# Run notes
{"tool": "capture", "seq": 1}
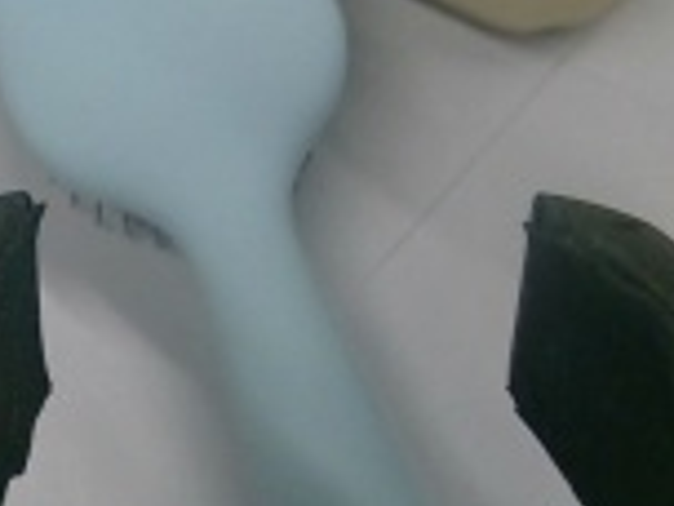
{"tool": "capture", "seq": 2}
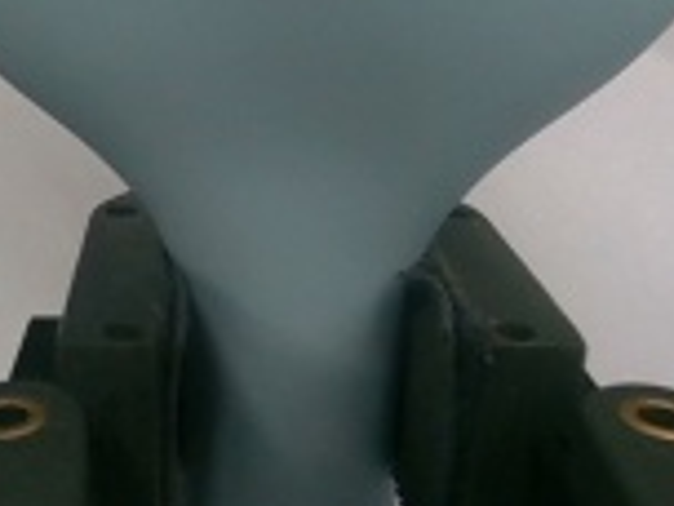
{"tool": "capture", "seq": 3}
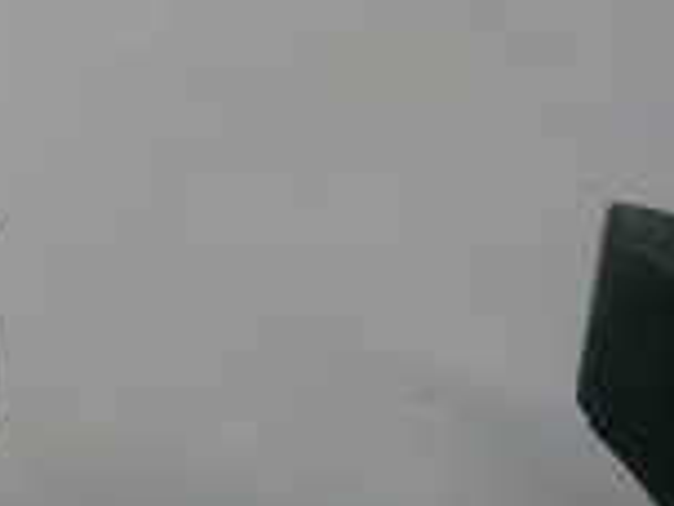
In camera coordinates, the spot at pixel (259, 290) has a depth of 0.186 meters.
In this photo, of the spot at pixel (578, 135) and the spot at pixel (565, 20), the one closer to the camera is the spot at pixel (578, 135).
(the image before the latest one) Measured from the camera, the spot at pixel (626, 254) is 0.239 meters away.
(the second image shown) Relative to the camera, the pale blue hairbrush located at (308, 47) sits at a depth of 0.077 meters.
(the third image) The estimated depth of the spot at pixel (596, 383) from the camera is 0.103 meters.
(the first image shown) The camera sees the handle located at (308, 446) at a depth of 0.149 meters.
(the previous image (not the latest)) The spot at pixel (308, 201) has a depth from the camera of 0.085 meters.
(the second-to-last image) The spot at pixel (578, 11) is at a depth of 0.078 meters.
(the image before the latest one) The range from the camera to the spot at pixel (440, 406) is 0.082 meters.
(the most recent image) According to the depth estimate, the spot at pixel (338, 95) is 0.235 meters from the camera.
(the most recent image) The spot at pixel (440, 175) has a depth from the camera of 0.208 meters.
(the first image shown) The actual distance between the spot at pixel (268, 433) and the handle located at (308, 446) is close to 0.008 meters.
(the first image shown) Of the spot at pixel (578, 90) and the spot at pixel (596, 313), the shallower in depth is the spot at pixel (596, 313).
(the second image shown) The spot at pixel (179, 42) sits 0.076 meters from the camera.
